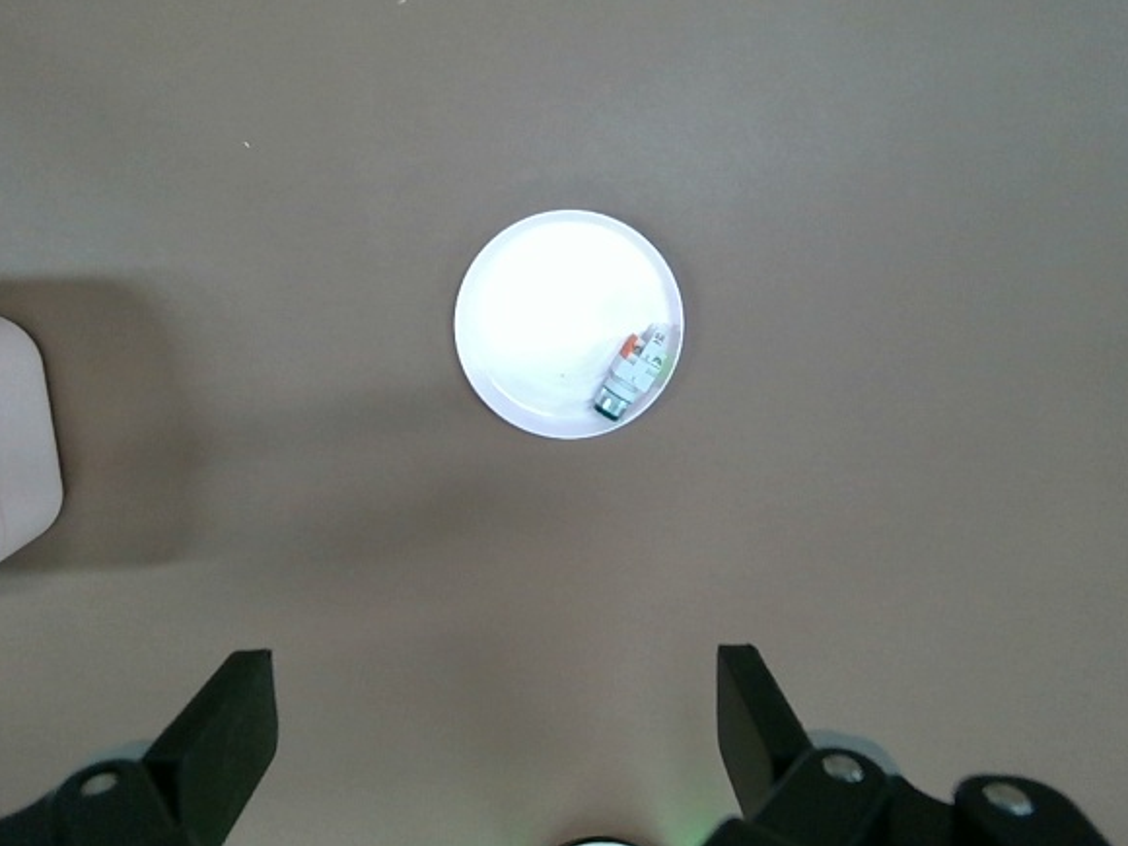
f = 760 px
camera range to the pink plate located at (x=543, y=308) ... 61.9 centimeters
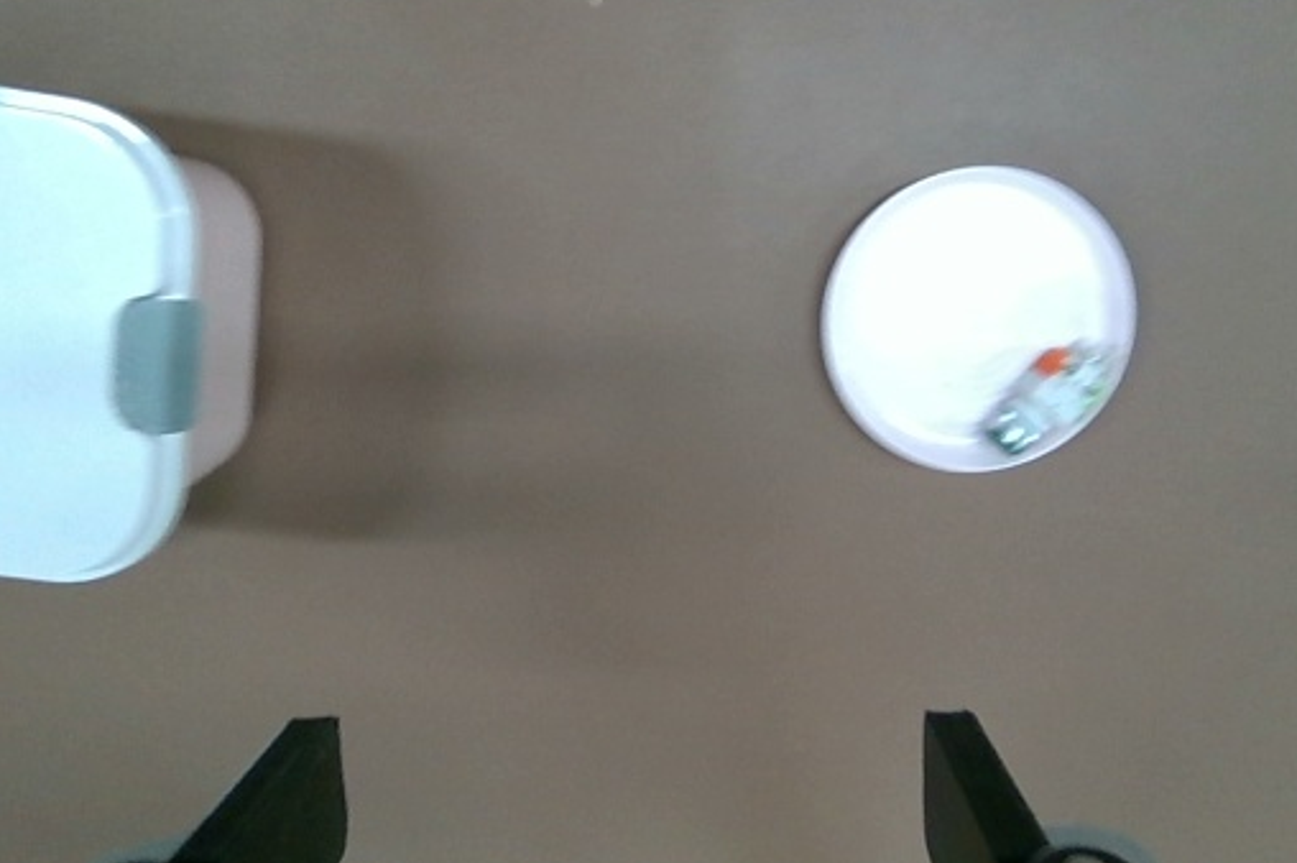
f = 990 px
camera range to the pink plate located at (x=979, y=317) ... 61.0 centimeters
